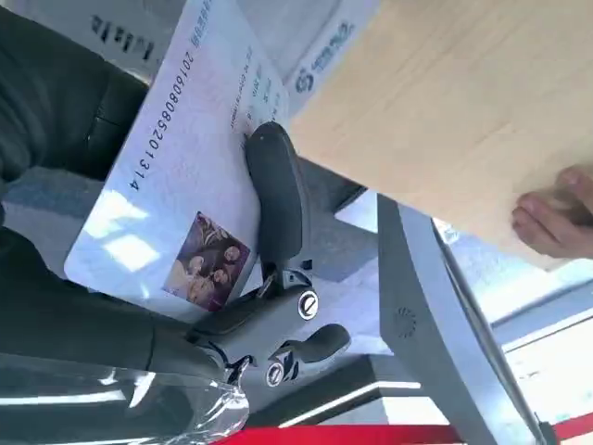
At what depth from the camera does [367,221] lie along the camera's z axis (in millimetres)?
1733

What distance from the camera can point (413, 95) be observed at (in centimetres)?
23.4

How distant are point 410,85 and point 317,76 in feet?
0.240

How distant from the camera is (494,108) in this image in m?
0.260

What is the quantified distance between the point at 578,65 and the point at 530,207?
0.144 metres

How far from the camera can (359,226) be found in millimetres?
1754

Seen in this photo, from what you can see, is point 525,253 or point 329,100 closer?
point 329,100

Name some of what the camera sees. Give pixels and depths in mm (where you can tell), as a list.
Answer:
- light wooden desk (464, 101): 248 mm
- white card (176, 204)
- grey upright panel (418, 314): 1238 mm

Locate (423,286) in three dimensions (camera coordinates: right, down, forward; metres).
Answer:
(0.396, 0.201, 1.263)

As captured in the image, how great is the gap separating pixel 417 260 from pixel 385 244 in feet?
0.475

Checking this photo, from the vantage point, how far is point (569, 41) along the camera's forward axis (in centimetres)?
23.0

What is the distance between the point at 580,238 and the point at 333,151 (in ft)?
0.843

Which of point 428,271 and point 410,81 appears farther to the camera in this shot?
point 428,271

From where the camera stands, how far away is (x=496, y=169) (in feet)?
1.032

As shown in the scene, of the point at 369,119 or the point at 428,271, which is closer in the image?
the point at 369,119

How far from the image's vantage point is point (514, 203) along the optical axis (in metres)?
0.367

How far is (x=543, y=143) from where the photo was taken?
303 mm

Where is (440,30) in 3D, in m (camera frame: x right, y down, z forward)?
(0.072, -0.097, 0.204)
